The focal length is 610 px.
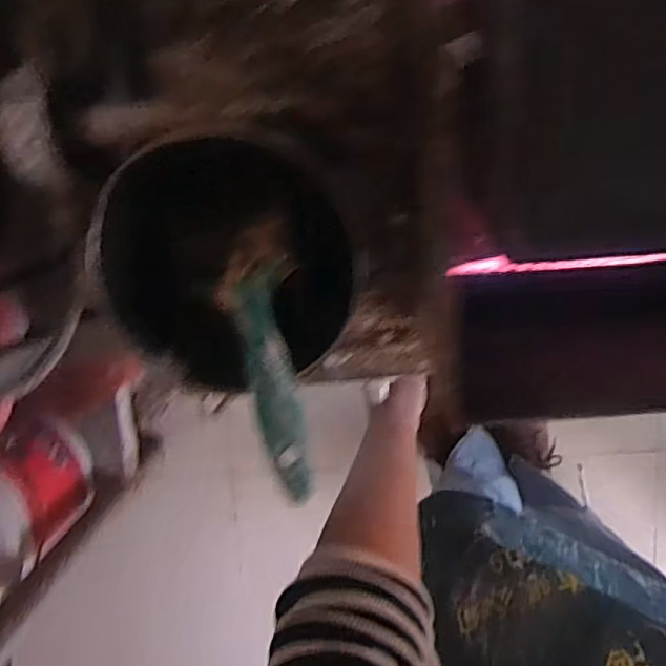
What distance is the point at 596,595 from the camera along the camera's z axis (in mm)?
531

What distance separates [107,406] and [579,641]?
2.395 ft

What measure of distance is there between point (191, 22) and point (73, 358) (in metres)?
0.64

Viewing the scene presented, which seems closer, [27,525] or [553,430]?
[27,525]

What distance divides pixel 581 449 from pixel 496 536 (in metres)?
0.50

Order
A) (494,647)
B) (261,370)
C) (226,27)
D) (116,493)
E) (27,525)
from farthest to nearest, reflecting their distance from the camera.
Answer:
(116,493)
(27,525)
(494,647)
(226,27)
(261,370)

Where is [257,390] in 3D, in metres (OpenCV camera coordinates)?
(-0.039, 0.029, 0.318)

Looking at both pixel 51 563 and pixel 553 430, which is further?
pixel 553 430

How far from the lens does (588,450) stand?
42.09 inches

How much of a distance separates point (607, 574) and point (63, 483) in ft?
2.34

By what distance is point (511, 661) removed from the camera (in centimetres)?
52.9

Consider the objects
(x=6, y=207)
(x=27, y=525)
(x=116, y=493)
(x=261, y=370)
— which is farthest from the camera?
(x=116, y=493)

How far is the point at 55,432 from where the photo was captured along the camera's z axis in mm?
870

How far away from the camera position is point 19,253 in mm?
436

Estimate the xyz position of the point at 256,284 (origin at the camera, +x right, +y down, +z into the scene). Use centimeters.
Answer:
(-4.2, -2.8, 34.1)

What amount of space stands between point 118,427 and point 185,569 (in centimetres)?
36.9

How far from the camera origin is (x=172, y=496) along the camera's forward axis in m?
1.14

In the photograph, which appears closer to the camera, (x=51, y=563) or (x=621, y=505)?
(x=51, y=563)

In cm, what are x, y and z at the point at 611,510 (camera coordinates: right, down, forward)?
(51.5, 32.6, 110.1)

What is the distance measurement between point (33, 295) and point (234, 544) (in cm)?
74.6

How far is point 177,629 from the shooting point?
1.14m

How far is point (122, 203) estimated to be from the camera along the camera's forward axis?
0.32 m

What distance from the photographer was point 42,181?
326 millimetres
